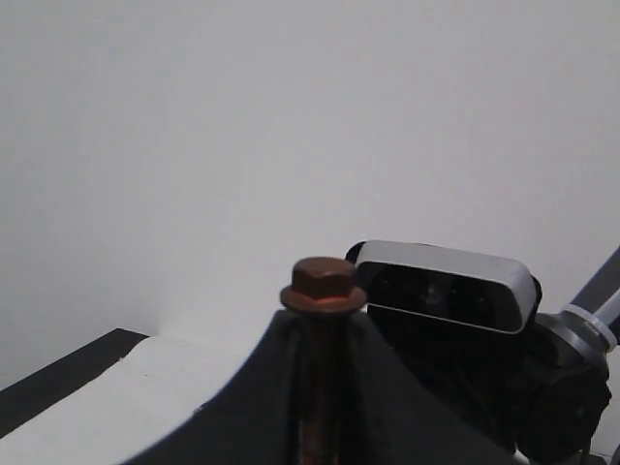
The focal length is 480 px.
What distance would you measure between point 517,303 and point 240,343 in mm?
640

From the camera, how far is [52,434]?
53.6cm

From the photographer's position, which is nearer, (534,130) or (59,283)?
(534,130)

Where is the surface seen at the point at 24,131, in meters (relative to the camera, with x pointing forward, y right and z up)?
(0.768, -0.455, 0.128)

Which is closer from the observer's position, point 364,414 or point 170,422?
point 364,414

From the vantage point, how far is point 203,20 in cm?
66.8

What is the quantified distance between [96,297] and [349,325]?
80.7 centimetres

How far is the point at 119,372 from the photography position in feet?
2.252

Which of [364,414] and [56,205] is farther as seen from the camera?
[56,205]

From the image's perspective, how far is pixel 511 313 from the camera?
19.0 cm

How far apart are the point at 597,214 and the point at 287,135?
1.368ft

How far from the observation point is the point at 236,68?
673 millimetres

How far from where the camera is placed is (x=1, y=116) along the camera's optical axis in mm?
771

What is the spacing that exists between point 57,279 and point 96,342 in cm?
14.1

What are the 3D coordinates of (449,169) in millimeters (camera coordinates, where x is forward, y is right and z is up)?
(639, 184, 57)

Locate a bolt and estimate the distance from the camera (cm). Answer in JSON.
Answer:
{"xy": [324, 292], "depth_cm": 10.5}

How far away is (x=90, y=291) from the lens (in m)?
0.812

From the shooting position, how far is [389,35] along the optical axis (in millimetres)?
619
